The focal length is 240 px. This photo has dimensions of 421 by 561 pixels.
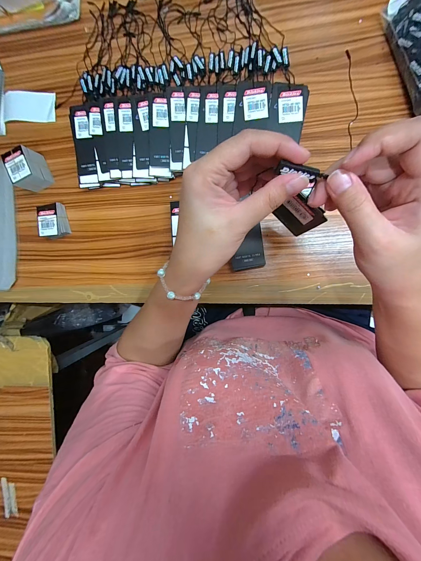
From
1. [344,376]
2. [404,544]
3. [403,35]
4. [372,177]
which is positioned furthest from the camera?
[403,35]

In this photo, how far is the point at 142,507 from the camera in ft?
0.499

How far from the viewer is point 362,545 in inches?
5.22

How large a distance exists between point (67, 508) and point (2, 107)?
60.2 cm

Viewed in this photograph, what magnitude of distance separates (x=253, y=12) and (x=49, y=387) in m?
0.706

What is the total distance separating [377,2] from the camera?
333 mm

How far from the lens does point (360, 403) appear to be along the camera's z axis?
204mm

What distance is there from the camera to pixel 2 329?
44.2cm

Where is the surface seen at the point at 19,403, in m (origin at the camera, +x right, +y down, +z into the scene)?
(-0.367, 0.236, 0.459)

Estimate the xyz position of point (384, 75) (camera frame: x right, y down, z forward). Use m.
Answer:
(0.246, -0.290, 0.339)

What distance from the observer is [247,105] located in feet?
1.147

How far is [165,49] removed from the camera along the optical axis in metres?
0.381

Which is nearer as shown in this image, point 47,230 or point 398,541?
point 398,541

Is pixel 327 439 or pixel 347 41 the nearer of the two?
pixel 327 439

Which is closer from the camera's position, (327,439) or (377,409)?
(327,439)

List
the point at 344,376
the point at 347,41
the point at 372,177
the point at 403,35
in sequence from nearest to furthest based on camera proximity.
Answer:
the point at 372,177, the point at 344,376, the point at 403,35, the point at 347,41

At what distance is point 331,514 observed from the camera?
0.137 metres

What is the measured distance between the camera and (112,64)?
0.395 m

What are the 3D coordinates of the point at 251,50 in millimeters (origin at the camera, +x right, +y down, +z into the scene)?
(61, -344, 358)

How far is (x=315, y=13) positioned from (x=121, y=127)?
0.329 meters

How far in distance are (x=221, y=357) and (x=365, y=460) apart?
142 millimetres

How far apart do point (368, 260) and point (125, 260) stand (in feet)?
1.156

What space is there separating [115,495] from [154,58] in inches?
21.53
